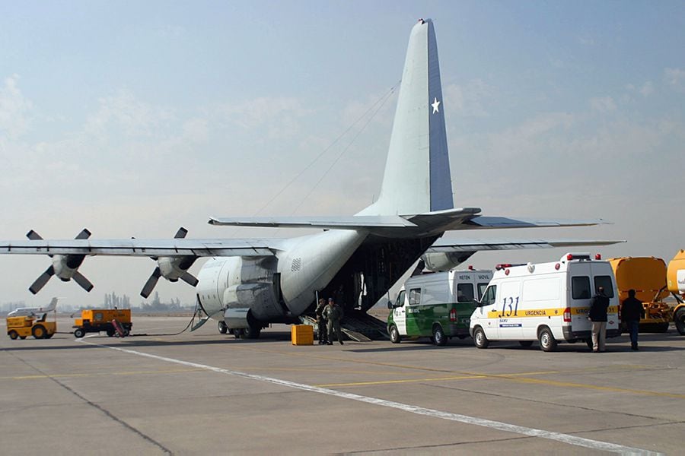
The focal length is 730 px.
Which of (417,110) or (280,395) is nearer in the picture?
(280,395)

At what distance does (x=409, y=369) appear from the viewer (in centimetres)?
1463

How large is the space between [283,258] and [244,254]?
1.68m

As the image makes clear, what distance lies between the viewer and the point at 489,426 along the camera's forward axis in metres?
7.88

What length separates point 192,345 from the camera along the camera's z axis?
2617 cm

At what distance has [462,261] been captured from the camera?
31.1 metres

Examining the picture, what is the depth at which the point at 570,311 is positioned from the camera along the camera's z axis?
57.1 feet

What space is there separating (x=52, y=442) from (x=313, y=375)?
679 cm

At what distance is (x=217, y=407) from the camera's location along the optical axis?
32.4 ft

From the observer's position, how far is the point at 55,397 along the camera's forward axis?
1146 centimetres

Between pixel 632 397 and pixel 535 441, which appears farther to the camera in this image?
pixel 632 397

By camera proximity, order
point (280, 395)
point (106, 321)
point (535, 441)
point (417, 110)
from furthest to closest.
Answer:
point (106, 321), point (417, 110), point (280, 395), point (535, 441)

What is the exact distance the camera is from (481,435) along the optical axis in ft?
24.5

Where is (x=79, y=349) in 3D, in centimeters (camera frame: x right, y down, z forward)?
(-922, 426, 2553)

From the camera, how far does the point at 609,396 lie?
9906 millimetres

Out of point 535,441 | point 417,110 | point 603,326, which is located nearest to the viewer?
point 535,441

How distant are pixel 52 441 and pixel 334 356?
38.7 ft

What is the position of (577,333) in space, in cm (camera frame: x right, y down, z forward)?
(561, 252, 1741)

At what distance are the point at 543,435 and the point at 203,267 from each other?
2865cm

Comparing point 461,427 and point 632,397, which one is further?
point 632,397

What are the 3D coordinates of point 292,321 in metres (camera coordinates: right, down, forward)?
(-1.98, 3.70, 28.88)

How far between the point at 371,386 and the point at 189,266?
19.2 meters

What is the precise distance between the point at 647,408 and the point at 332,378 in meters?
5.90
